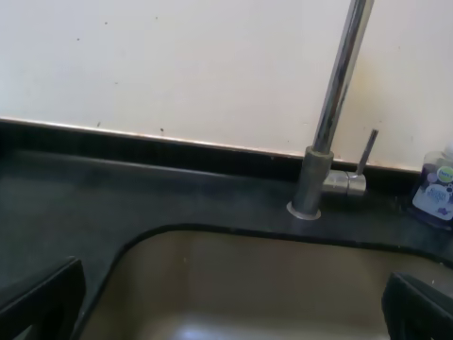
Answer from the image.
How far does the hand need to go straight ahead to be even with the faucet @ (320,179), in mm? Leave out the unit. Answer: 287
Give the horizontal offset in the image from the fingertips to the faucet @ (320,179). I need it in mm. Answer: 110 to the right
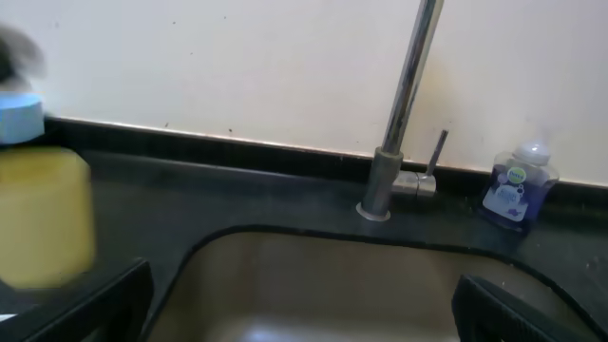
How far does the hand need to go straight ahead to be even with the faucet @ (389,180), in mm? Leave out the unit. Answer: 287
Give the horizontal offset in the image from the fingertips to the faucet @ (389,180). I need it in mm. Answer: 110 to the right
